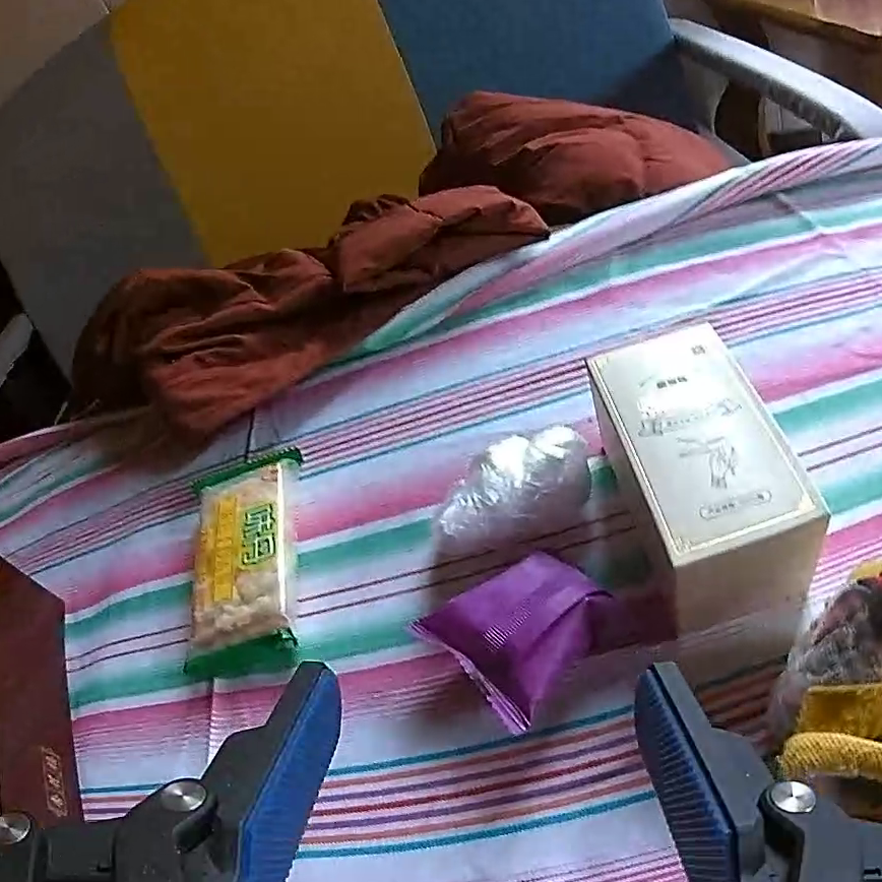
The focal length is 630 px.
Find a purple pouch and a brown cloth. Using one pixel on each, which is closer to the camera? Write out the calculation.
Purple pouch: pixel (519, 629), depth ≈ 19.1 cm
Brown cloth: pixel (197, 344), depth ≈ 32.9 cm
Compare the depths: 19.1 < 32.9
Answer: purple pouch
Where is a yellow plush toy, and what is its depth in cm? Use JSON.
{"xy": [869, 716], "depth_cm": 13.2}
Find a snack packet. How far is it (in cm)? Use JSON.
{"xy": [243, 615], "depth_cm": 23.8}
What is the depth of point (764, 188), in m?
0.333
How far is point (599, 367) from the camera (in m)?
0.224
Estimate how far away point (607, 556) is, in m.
0.234
